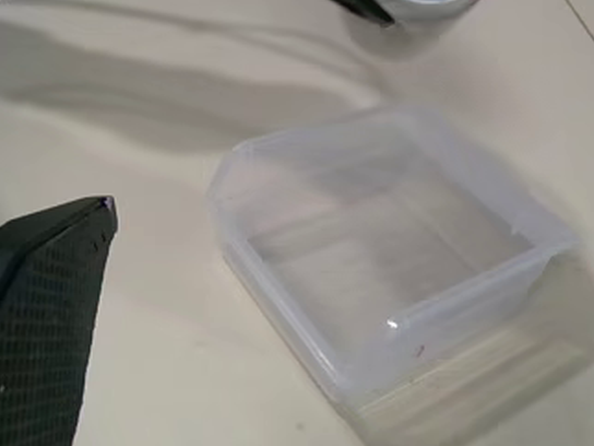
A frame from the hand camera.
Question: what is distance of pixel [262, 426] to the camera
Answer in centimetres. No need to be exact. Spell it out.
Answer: twenty-five centimetres

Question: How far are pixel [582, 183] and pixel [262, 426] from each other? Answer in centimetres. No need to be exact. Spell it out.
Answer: twenty-two centimetres

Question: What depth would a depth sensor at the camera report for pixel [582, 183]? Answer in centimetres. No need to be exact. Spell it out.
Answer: thirty-seven centimetres

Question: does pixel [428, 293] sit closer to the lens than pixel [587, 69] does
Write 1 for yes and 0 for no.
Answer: 1

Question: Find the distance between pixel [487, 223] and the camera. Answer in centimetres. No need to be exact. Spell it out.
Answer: thirty-four centimetres

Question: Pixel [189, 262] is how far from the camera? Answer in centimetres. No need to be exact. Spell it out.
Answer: thirty centimetres

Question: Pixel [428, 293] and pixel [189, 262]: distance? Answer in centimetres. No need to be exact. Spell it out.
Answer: ten centimetres

